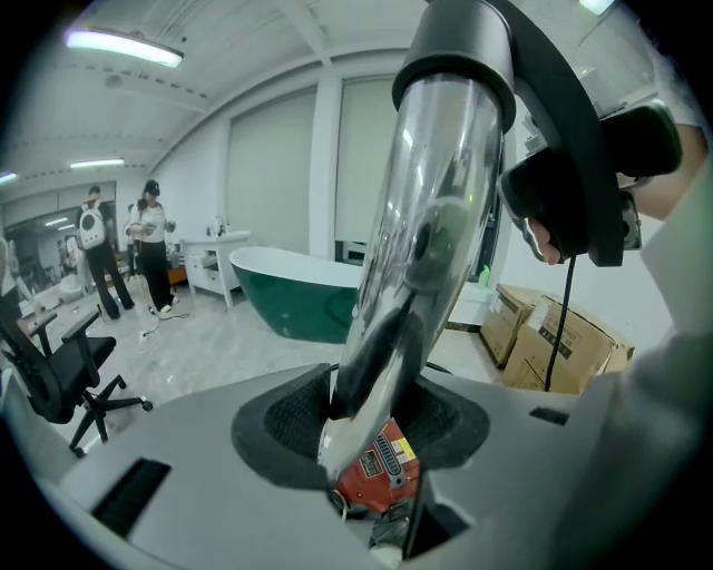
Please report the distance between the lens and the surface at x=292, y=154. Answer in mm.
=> About 1504 millimetres from the camera.
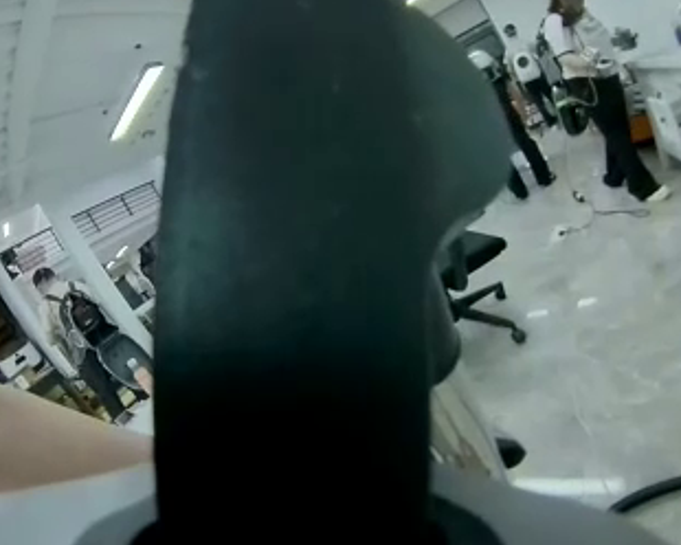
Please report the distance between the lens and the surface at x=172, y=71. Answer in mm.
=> About 2923 millimetres from the camera.
